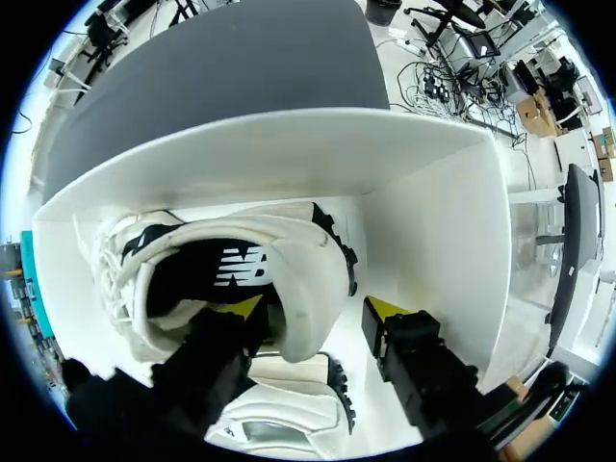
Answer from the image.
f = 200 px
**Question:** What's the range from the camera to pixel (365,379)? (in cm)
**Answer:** 17.7

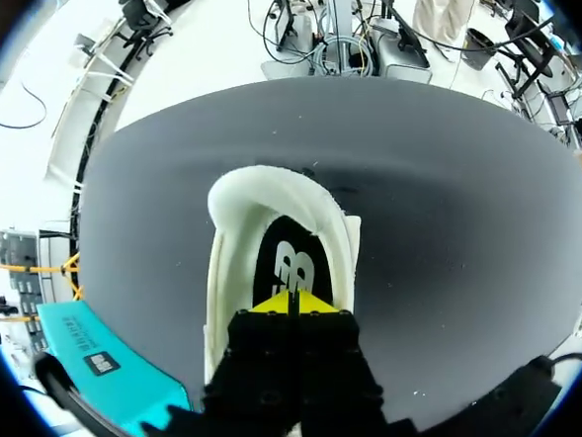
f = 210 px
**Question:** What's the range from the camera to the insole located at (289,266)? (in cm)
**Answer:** 13.1

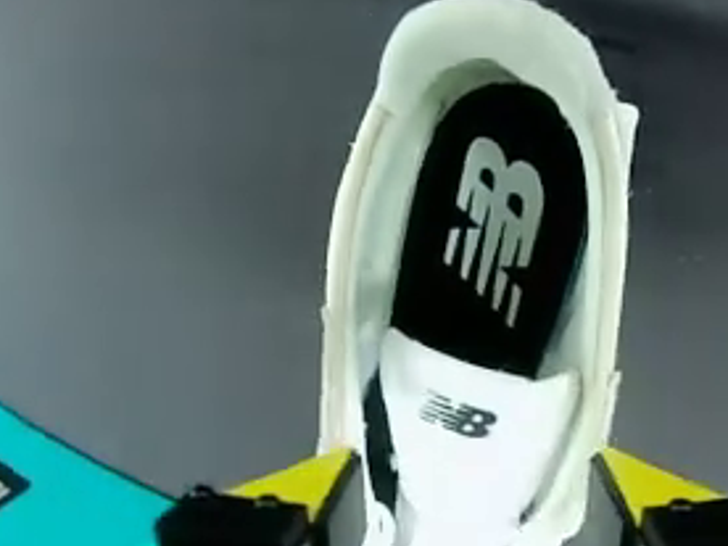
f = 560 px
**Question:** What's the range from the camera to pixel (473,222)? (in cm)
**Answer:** 17.1

